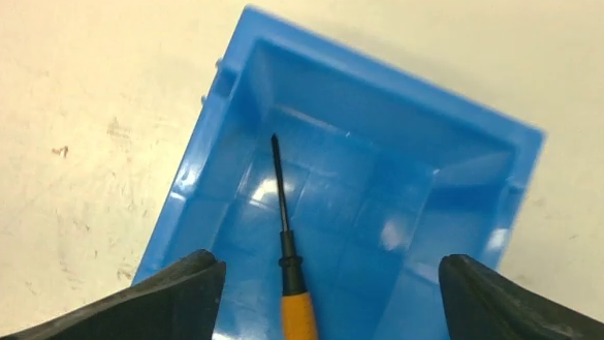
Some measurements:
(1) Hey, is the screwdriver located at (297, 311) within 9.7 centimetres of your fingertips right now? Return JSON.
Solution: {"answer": false}
